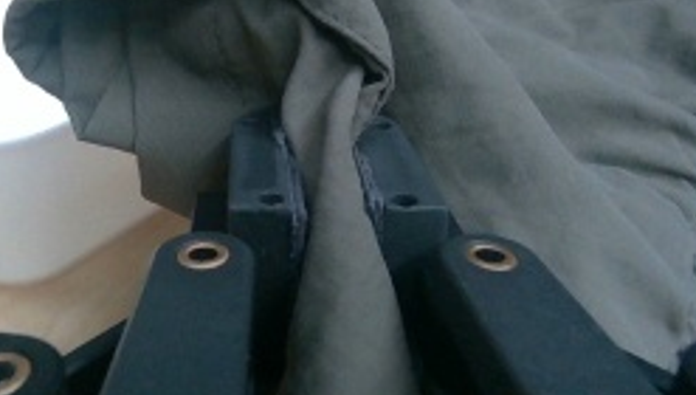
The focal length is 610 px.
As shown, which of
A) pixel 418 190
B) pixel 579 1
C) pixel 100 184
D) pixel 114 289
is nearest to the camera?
pixel 418 190

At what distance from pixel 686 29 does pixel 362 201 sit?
5.66 inches

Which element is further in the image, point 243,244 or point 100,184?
point 100,184

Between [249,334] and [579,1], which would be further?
[579,1]

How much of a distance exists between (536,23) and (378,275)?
120 mm

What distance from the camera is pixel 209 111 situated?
0.107 meters

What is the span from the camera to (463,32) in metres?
0.110

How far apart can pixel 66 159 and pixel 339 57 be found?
0.394 ft

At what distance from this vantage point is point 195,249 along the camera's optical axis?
0.072 metres

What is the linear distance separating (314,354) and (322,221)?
1.6cm

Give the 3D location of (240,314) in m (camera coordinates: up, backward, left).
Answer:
(-0.012, -0.063, 0.011)

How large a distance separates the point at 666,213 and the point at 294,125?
120 mm

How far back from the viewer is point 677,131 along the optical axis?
0.179 metres

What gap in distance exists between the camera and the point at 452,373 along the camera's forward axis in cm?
7.3

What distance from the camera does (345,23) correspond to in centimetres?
9.7

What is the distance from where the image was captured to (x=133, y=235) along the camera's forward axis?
25.6 centimetres

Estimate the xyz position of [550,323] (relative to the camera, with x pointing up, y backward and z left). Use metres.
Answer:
(-0.012, -0.066, -0.020)

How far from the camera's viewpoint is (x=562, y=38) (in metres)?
0.177

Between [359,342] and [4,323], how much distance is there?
0.197 metres

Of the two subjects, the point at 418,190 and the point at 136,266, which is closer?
the point at 418,190

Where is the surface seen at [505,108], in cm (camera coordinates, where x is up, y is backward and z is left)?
(1.5, -10.9, -2.6)

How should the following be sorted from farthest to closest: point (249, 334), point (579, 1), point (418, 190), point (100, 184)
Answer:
point (100, 184)
point (579, 1)
point (418, 190)
point (249, 334)

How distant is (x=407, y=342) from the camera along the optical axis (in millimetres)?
79
